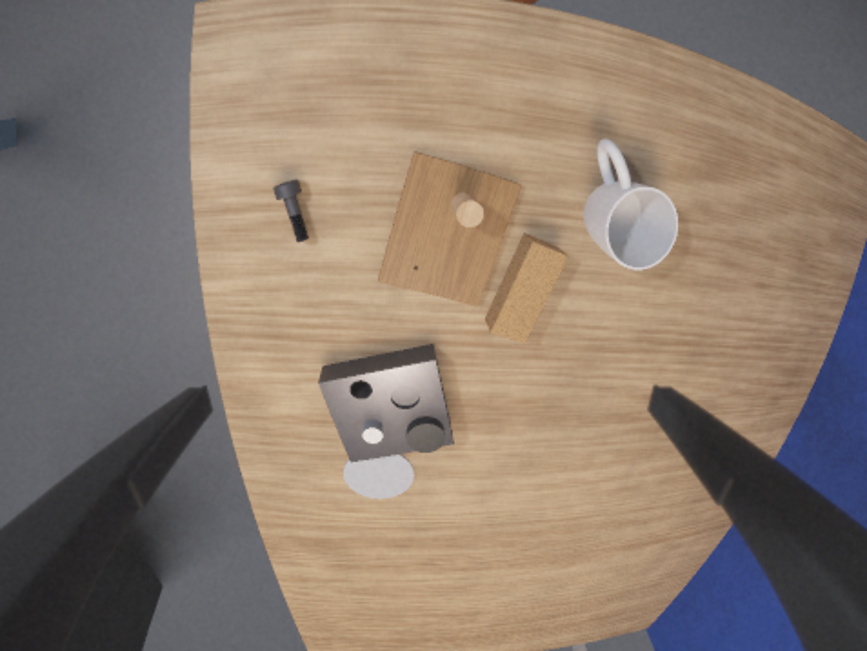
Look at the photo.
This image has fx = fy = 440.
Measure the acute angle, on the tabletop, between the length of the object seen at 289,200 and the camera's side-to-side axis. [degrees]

78 deg

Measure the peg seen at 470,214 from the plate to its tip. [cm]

4.0cm

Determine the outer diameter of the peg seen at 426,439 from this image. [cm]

3.9cm

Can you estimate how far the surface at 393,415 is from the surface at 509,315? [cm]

15.1cm

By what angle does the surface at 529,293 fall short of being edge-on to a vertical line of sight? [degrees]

90 deg

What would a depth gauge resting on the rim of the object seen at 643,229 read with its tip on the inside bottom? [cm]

5.6cm

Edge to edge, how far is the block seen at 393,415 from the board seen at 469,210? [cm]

5.2cm

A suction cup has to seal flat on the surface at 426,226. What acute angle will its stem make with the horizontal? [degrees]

90 deg

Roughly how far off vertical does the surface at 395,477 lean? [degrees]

90 deg

